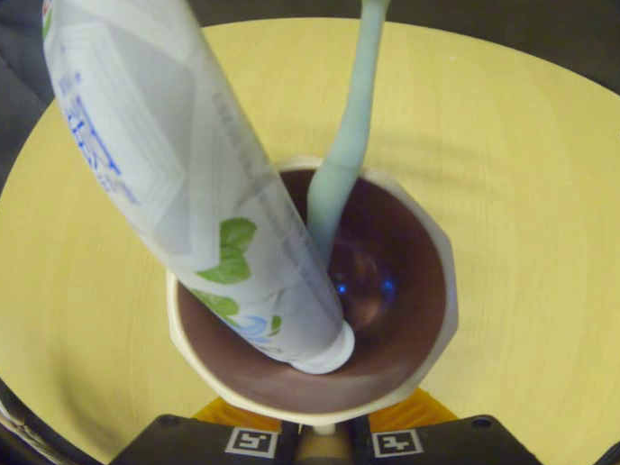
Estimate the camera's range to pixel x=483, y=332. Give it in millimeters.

167

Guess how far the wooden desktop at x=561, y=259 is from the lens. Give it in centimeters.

16.9

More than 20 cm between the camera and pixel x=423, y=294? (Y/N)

N

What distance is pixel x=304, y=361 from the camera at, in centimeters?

7.8

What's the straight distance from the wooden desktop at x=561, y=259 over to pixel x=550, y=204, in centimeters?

5.5

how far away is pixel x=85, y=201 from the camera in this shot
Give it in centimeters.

23.1

